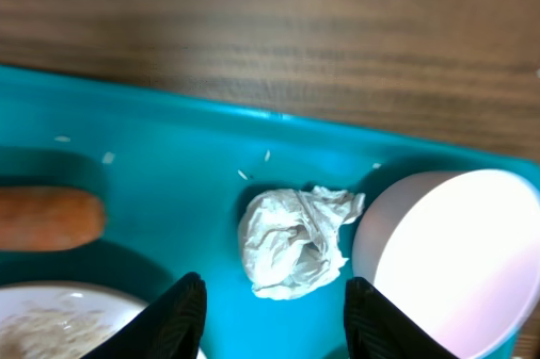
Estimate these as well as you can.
Operator: Answer left or right: which side of the white bowl at x=454, y=242 is the hand on in the photo? Format: JSON
Robot: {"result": "left"}
Operator: If the gripper moves 20 centimetres forward, will its fingertips overshoot the white bowl at x=454, y=242? Format: JSON
Robot: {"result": true}
